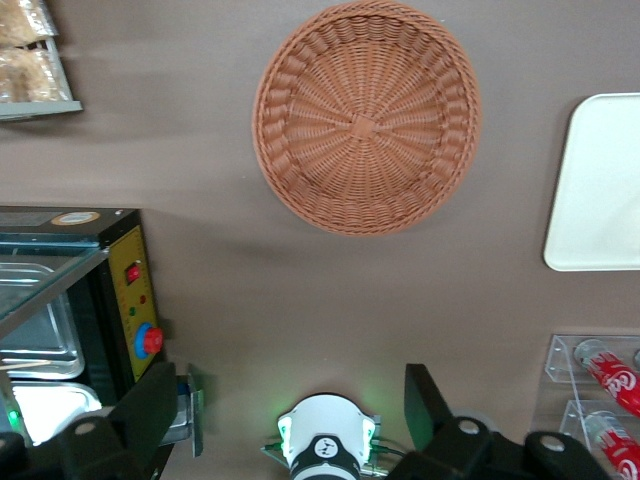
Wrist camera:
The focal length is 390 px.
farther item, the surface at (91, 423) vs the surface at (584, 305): the surface at (584, 305)
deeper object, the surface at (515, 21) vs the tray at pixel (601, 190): the tray at pixel (601, 190)
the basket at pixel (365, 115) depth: 0.537 meters
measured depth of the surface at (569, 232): 0.604 meters
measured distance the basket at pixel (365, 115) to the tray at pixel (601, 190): 0.374 meters
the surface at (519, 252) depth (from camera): 0.622 meters
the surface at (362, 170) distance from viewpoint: 0.566 meters
